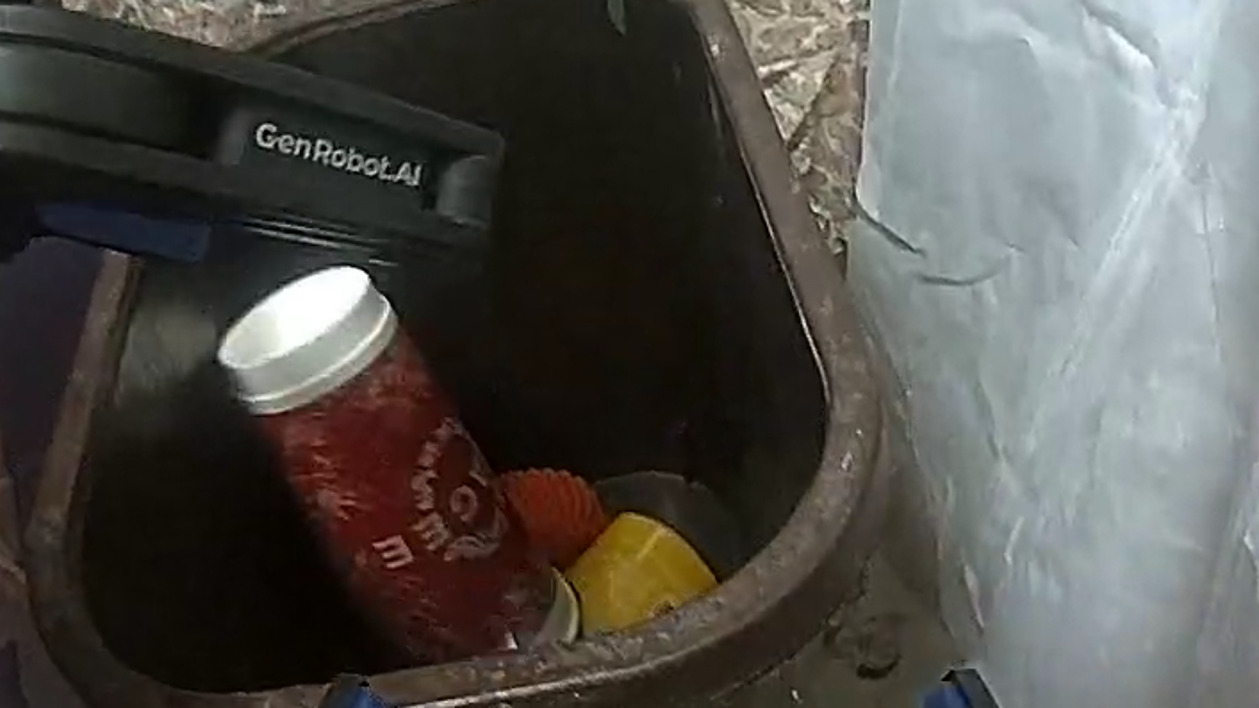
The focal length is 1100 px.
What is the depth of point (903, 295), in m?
0.479
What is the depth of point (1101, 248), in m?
0.310
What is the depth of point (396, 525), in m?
0.382
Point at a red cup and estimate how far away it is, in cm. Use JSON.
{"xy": [403, 491], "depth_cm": 37.9}
